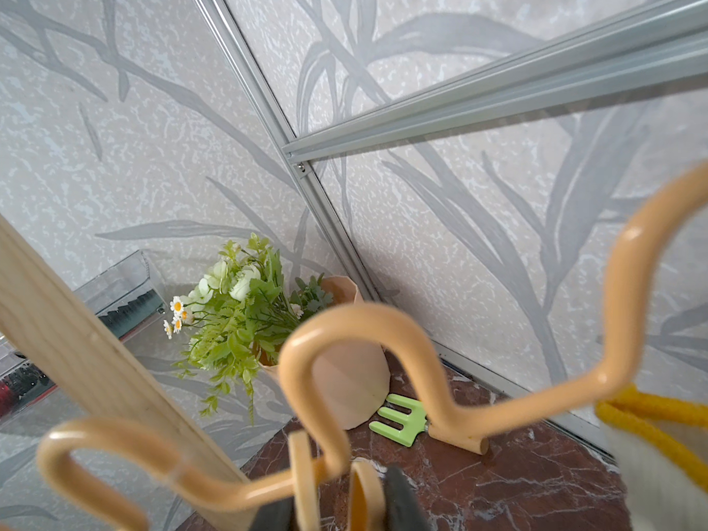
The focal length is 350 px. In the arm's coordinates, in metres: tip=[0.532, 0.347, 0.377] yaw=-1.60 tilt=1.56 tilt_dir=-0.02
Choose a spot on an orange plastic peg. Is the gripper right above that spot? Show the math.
Orange plastic peg: pixel (368, 505)
Where the gripper would land: (338, 479)
Offset right in the image: about 0.011 m
Offset up in the image: about -0.014 m
Image right, in the arm's axes = (cos(yaw), sin(yaw)) = (cos(-1.60), sin(-1.60)) = (-0.029, -1.000)
Image up, in the arm's axes = (-sin(yaw), cos(yaw)) = (1.000, -0.029)
Move = offset right * image right + offset up * image up = 0.011 * (-0.029, -1.000) + (-0.014) * (1.000, -0.029) = (-0.014, -0.011) m
New position = tip + move = (0.532, 0.347) + (-0.014, -0.011) = (0.518, 0.336) m
Distance to move = sqrt((-0.014)^2 + (-0.011)^2) = 0.018 m
Lined up (within 0.02 m)? 0.018 < 0.02, so yes
